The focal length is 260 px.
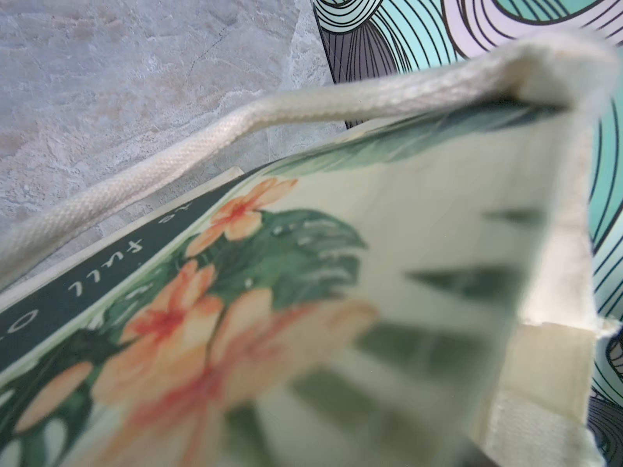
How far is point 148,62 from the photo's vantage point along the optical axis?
234 mm

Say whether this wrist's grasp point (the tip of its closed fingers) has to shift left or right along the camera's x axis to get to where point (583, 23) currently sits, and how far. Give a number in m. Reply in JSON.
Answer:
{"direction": "right", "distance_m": 0.251}

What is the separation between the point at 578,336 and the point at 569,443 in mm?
44

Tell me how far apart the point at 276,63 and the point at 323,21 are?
0.393 ft

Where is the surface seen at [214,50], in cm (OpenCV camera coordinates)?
(-10.7, -18.7, 28.0)

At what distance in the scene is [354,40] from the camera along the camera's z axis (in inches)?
15.06

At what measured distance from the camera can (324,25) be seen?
1.297 ft

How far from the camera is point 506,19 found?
0.944ft

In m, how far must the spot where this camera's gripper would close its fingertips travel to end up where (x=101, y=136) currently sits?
0.24

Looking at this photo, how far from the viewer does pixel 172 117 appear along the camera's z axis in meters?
0.25

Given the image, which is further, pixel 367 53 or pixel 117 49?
pixel 367 53

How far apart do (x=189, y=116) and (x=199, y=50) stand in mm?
68

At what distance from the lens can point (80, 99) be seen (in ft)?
0.64

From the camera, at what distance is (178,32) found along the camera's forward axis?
0.25 meters

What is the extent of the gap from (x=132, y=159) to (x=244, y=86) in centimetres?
15.5

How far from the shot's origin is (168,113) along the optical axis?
0.806 feet

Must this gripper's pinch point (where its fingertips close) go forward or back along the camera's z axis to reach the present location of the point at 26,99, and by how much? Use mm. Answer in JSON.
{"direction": "forward", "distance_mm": 77}

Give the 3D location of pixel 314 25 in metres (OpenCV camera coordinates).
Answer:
(0.002, -0.274, 0.376)

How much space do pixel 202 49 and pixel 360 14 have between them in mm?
222

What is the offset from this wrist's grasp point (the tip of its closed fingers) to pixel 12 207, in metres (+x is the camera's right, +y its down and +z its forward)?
(-0.201, -0.070, 0.071)

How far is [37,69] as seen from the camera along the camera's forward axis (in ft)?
0.58

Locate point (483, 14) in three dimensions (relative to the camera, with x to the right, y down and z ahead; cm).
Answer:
(17.7, -21.4, 29.5)

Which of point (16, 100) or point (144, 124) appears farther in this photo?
point (144, 124)

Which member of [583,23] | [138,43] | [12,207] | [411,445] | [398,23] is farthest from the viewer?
[398,23]

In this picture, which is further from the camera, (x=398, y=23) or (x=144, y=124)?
(x=398, y=23)

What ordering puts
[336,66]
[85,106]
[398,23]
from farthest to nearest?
[336,66]
[398,23]
[85,106]

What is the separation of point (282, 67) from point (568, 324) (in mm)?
361
